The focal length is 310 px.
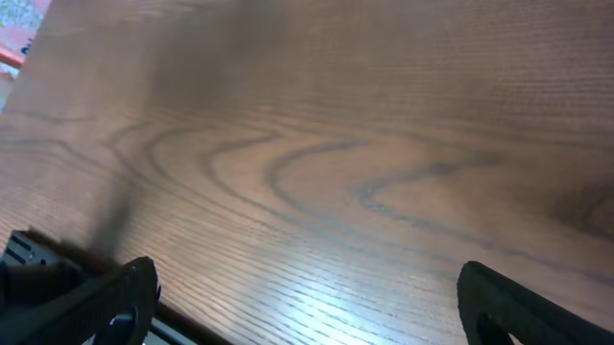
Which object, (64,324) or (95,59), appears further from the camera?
(95,59)

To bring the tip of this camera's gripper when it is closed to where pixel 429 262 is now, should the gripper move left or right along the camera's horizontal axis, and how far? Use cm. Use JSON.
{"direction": "right", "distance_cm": 9.0}

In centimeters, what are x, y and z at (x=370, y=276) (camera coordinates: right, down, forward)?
(5.1, 8.1, 23.9)

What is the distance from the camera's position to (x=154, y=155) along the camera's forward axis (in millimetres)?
400

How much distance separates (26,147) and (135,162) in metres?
0.356

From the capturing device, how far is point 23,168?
22.52 inches

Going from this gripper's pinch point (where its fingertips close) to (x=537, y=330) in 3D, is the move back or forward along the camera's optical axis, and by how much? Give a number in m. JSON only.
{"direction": "back", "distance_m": 0.031}

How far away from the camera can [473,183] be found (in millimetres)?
224

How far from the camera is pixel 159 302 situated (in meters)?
0.330

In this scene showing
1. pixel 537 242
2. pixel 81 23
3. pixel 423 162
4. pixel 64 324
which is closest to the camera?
pixel 64 324

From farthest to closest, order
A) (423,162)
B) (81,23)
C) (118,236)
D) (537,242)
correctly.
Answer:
(81,23) > (118,236) > (423,162) > (537,242)

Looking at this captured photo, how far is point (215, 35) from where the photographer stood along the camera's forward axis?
40.9cm

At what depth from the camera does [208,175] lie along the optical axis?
0.346 meters

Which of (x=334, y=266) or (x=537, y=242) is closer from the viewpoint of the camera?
(x=537, y=242)

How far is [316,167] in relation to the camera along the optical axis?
11.30 inches

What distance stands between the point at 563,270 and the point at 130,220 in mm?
426

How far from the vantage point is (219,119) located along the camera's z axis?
1.191 ft

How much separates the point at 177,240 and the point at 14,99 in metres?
0.654

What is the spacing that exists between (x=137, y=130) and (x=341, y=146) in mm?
309

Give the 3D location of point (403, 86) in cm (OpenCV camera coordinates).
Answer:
(8.6, -7.3, 26.8)

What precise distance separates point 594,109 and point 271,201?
0.251 meters

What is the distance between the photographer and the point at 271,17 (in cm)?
36.8

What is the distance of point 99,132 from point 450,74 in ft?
1.619

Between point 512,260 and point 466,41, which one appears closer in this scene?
point 512,260

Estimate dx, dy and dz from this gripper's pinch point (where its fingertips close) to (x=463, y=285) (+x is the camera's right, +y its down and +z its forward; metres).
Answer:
(0.048, -0.001, -0.002)

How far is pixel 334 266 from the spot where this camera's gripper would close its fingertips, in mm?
167

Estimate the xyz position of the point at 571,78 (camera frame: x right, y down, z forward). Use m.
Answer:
(0.184, -0.064, 0.212)
